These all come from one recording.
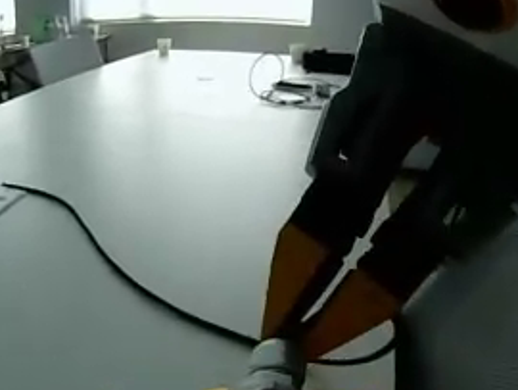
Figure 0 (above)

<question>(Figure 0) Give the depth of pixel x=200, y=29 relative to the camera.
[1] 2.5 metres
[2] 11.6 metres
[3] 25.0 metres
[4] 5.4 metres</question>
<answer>[1]</answer>
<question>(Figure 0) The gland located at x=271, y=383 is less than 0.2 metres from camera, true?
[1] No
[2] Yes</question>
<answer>[2]</answer>
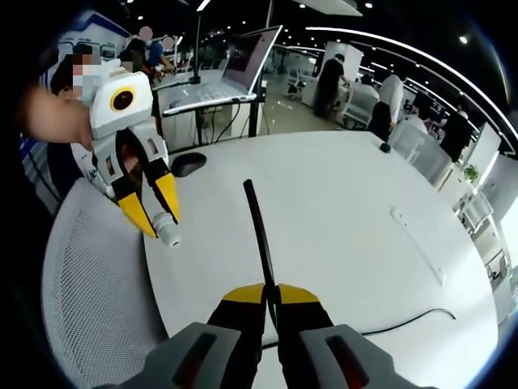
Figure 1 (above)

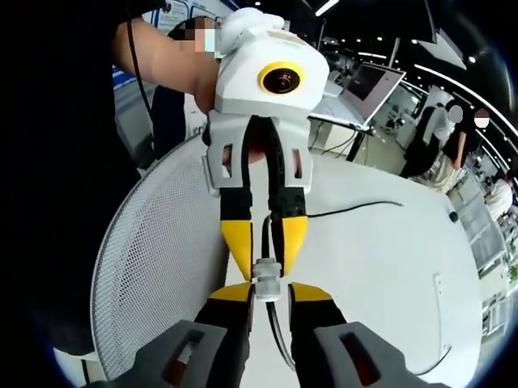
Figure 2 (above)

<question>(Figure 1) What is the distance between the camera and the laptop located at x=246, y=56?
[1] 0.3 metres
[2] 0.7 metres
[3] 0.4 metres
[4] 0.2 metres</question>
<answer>[3]</answer>
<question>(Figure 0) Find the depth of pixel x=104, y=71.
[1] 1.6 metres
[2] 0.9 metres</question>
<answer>[1]</answer>
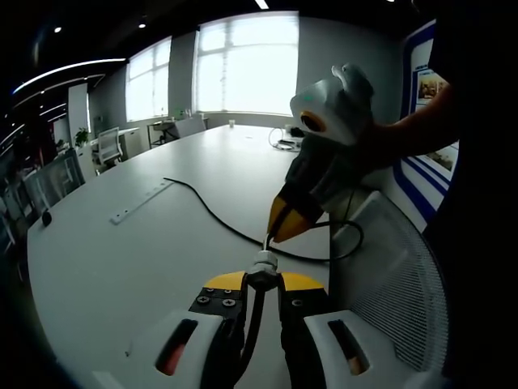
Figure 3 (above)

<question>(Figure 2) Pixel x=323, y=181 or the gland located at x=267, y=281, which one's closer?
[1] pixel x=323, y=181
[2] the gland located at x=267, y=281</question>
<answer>[2]</answer>
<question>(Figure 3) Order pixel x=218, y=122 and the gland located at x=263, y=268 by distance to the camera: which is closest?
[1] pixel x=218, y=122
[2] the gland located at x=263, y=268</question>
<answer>[2]</answer>
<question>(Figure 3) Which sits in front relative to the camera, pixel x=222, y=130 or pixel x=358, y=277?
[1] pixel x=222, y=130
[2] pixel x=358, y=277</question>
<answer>[2]</answer>
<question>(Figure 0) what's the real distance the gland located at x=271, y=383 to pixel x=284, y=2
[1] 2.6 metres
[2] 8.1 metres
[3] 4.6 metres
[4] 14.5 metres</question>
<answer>[1]</answer>
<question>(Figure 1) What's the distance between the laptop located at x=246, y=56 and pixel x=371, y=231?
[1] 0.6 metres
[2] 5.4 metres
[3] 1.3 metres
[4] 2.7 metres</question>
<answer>[1]</answer>
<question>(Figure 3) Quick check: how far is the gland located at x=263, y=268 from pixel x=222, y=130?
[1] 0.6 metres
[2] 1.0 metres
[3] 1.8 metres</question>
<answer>[3]</answer>
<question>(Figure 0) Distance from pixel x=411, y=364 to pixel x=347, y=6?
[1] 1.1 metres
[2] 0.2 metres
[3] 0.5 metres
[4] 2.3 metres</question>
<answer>[4]</answer>
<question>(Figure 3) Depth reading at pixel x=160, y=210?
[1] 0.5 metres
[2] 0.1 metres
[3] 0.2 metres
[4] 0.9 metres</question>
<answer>[1]</answer>
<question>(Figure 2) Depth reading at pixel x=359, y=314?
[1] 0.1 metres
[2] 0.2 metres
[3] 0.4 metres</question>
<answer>[2]</answer>
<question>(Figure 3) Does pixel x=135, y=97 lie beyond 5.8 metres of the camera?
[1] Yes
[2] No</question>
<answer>[2]</answer>
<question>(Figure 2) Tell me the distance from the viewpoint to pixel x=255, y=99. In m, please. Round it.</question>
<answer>0.1 metres.</answer>
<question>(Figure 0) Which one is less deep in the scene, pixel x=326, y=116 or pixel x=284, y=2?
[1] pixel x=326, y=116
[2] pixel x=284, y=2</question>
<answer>[1]</answer>
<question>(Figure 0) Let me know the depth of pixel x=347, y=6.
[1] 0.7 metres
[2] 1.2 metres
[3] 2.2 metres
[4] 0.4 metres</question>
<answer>[3]</answer>
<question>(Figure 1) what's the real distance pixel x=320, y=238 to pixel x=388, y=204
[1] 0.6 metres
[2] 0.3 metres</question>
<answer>[2]</answer>
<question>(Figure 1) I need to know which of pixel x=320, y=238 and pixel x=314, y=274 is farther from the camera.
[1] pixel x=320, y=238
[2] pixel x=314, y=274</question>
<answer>[1]</answer>
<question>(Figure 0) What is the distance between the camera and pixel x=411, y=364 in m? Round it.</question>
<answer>0.3 metres.</answer>
